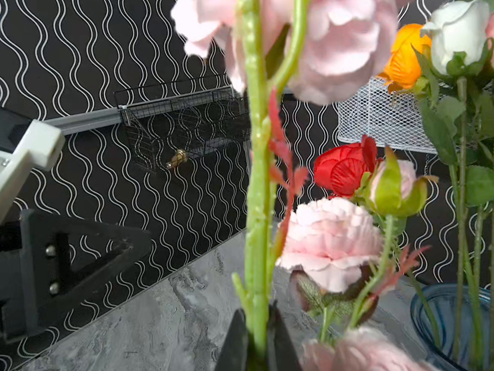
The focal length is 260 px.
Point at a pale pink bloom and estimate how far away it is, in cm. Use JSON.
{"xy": [335, 240], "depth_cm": 15.3}
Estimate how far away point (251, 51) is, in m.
0.069
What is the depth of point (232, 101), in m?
0.761
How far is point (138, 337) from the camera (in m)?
0.522
